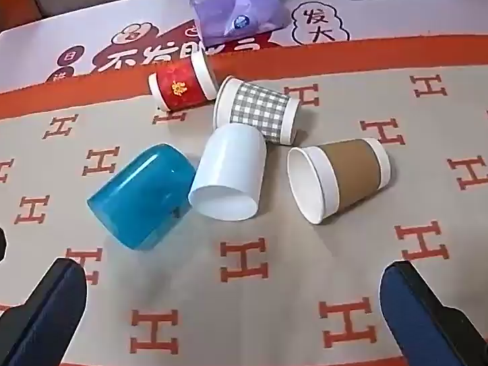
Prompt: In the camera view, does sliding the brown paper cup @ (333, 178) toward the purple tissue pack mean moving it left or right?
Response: left

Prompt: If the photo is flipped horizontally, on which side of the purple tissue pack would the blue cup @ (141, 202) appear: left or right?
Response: right

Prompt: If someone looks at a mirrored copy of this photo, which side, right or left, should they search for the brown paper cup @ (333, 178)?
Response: left

